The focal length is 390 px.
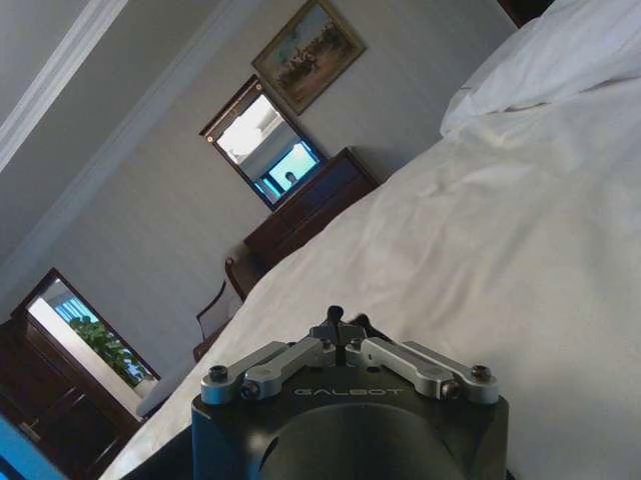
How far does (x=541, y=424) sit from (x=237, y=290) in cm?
308.4

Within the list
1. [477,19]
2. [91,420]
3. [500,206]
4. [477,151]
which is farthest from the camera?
[91,420]

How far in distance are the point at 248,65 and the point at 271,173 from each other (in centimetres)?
94.9

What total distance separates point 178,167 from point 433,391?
3934mm

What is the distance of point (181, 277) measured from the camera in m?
4.038

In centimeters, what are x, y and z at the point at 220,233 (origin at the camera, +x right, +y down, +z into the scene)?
(-93.0, -9.9, 384.4)

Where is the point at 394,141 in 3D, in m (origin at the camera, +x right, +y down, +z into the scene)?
(0.670, -0.879, 3.370)

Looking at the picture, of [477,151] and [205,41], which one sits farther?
[205,41]

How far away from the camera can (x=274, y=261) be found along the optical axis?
10.806 feet

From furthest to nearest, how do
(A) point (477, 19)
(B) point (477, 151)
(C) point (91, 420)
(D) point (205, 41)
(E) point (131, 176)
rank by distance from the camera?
(C) point (91, 420) → (E) point (131, 176) → (D) point (205, 41) → (A) point (477, 19) → (B) point (477, 151)

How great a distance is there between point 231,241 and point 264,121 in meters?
1.184

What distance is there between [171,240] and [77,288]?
1321mm

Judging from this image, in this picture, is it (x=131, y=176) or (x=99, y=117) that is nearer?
(x=99, y=117)

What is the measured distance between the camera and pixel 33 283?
4351mm

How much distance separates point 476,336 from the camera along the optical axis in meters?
0.253

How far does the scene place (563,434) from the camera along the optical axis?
162mm

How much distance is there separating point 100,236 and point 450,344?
4.465m

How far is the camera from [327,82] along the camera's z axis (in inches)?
131.22

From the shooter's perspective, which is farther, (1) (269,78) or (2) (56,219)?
(2) (56,219)

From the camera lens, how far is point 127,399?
4.854 metres

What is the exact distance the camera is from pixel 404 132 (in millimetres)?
3339

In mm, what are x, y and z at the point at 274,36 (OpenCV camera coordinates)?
(-348, -1758, 3305)

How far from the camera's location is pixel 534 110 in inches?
25.13
